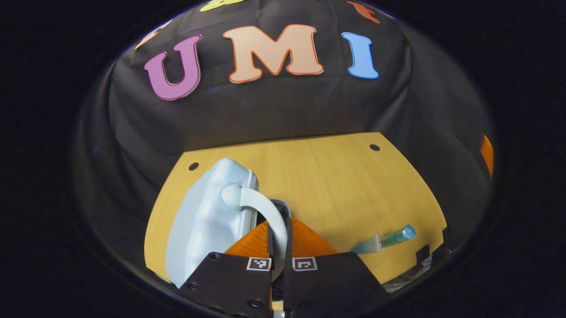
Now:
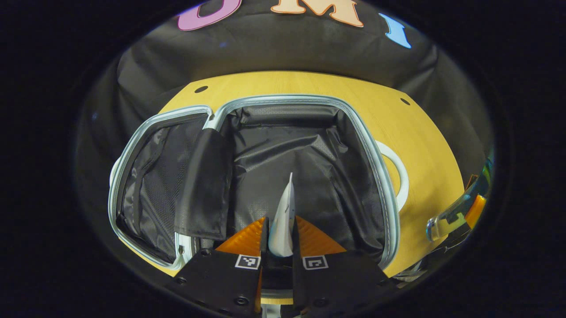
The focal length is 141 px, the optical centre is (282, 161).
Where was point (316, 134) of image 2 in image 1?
hidden
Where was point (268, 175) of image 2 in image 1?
hidden
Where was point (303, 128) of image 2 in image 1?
hidden
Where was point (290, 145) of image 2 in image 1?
hidden
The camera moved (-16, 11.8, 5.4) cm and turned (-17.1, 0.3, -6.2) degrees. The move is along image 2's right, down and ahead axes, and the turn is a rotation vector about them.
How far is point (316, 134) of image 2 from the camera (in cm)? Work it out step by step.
In image 1: hidden, so can't triangulate
Depth ≈ 25.0 cm
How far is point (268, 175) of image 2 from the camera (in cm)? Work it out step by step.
In image 1: hidden, so can't triangulate
Depth ≈ 21.8 cm
